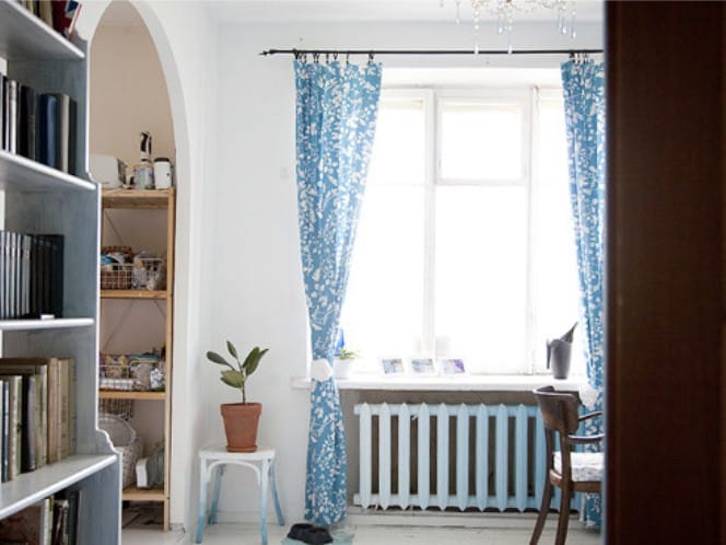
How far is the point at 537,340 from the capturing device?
4858 millimetres

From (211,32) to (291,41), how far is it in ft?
1.47

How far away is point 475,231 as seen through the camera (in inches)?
194

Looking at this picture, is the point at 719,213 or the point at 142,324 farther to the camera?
the point at 142,324

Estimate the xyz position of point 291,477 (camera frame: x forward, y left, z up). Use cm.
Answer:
(459, 41, -116)

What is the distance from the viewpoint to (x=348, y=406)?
479 centimetres

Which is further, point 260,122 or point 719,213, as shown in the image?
point 260,122

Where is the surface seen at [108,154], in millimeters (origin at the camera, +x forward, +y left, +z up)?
(4728, 1480, 684)

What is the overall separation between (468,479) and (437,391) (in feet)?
1.75

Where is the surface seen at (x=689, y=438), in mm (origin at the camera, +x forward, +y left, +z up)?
(1063, -433, -220)

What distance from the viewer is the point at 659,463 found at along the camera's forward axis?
1.07 metres

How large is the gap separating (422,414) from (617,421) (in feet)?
11.6

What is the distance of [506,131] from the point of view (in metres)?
4.94

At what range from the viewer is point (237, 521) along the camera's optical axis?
15.0ft

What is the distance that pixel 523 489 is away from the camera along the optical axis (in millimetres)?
4525

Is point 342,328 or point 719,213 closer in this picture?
point 719,213

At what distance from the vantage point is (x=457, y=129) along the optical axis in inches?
195

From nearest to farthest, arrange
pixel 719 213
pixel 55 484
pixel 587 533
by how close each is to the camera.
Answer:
1. pixel 719 213
2. pixel 55 484
3. pixel 587 533

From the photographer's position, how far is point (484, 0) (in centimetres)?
379

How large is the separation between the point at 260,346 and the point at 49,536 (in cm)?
247

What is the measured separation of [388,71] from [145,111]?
57.2 inches

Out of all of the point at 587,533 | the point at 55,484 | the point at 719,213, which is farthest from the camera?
the point at 587,533

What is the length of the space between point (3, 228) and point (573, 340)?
3352mm
